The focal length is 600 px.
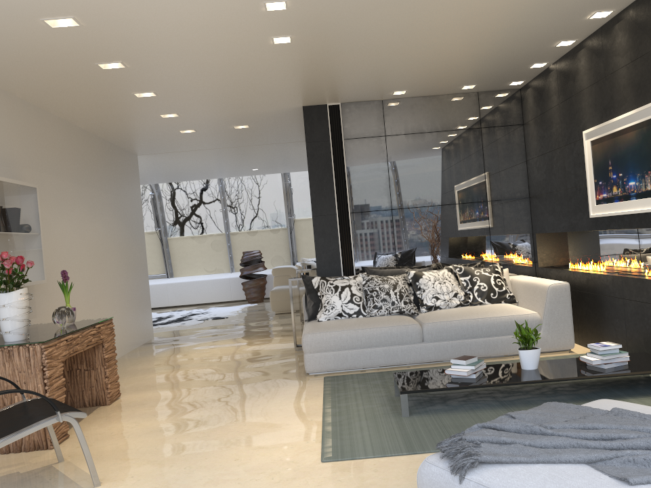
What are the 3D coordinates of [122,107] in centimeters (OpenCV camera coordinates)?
(-218, -146, 649)

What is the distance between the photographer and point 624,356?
431 centimetres

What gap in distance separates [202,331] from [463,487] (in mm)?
8164

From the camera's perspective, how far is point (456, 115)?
23.4 feet

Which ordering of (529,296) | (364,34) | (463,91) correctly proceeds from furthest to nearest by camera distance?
(463,91) → (529,296) → (364,34)

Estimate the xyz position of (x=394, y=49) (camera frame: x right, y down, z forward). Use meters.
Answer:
(0.61, -1.71, 5.28)

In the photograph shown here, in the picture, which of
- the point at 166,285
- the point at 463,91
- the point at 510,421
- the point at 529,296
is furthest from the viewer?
the point at 166,285

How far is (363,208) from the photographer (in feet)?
23.4

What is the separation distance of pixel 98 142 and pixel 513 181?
525 cm

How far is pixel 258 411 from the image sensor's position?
184 inches

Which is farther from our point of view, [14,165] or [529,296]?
[529,296]

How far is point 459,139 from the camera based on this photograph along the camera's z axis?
23.4 feet

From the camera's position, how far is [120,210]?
27.7 ft

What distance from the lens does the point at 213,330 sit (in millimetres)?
9793

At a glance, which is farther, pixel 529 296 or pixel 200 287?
pixel 200 287

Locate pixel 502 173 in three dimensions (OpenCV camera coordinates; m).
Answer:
(2.12, -0.84, 7.15)

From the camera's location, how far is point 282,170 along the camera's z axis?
12.9 m

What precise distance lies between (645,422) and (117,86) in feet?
16.8

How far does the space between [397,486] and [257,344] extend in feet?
16.6

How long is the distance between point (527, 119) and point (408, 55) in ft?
7.30

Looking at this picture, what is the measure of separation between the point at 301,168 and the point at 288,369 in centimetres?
729

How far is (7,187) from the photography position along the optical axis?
505 centimetres

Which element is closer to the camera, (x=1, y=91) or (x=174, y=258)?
(x=1, y=91)
